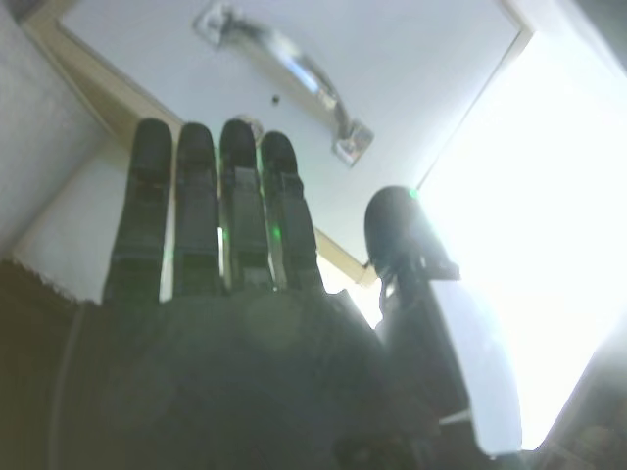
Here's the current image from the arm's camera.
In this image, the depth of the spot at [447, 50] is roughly 25.8 centimeters.
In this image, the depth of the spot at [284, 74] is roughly 21.0 centimeters.
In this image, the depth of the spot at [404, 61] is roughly 24.7 centimeters.
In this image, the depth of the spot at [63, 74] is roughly 20.9 centimeters.
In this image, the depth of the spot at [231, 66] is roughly 20.6 centimeters.
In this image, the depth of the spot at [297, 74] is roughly 20.5 centimeters.
